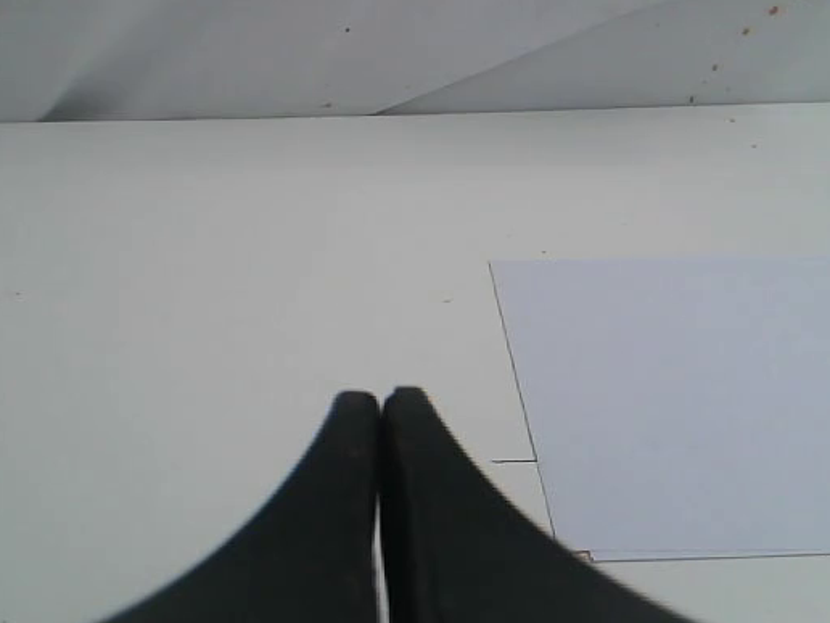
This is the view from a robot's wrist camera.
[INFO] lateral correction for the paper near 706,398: right
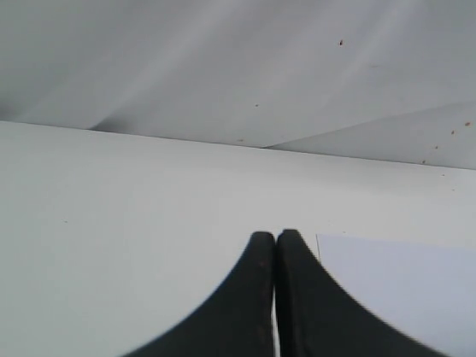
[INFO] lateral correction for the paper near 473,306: right
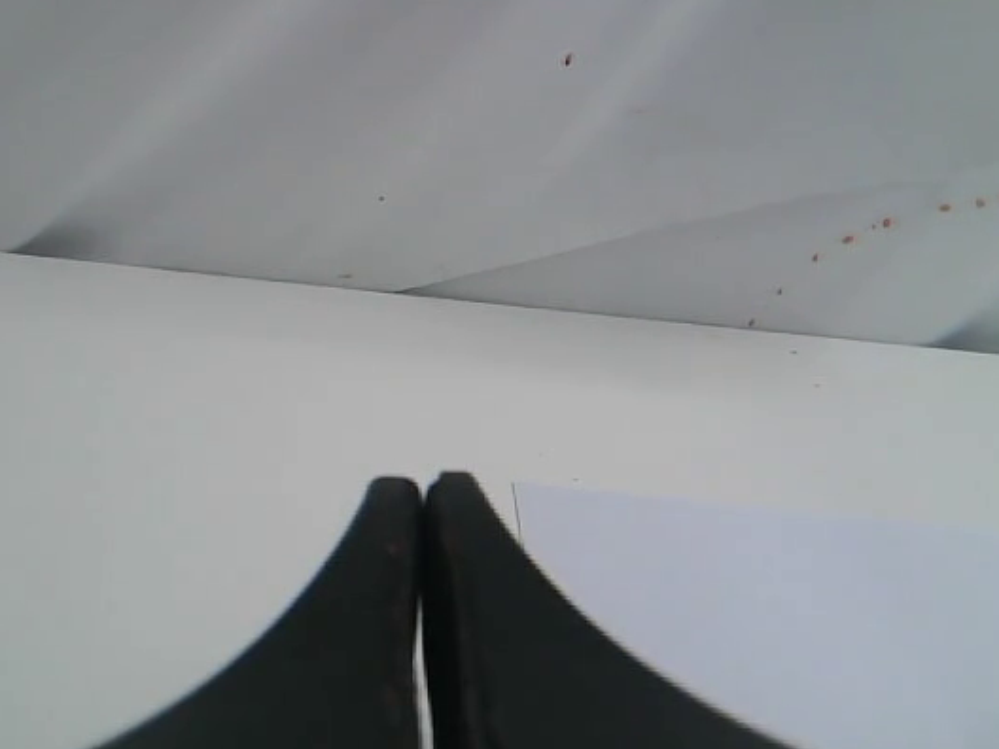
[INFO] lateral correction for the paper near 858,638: right
